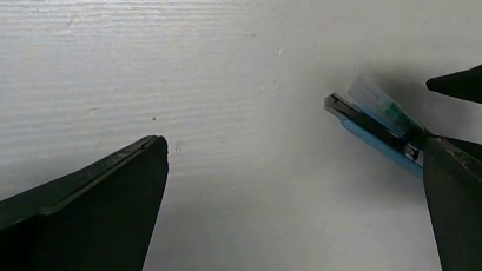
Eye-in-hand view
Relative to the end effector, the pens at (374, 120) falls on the right.
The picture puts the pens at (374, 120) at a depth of 31.5 centimetres.
